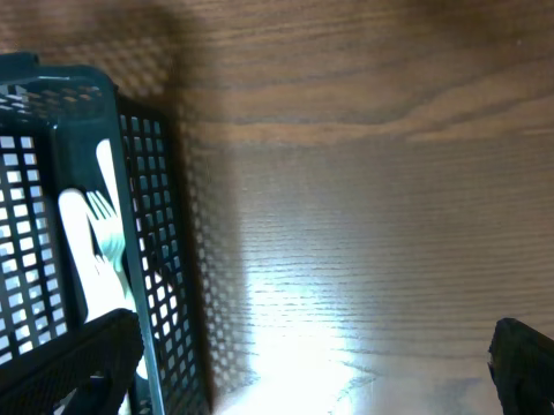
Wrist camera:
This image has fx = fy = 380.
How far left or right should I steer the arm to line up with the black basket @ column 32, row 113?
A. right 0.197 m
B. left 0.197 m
B
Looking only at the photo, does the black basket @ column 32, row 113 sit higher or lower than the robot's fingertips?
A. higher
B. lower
A
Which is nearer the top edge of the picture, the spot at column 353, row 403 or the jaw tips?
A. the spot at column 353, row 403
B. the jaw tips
B
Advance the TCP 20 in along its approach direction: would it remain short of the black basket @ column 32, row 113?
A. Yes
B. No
B
